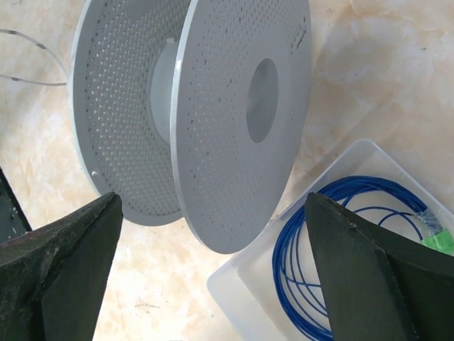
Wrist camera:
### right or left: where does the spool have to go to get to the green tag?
right

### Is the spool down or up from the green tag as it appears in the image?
up

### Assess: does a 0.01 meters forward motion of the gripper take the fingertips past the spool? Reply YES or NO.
NO.

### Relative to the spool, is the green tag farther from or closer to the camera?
farther

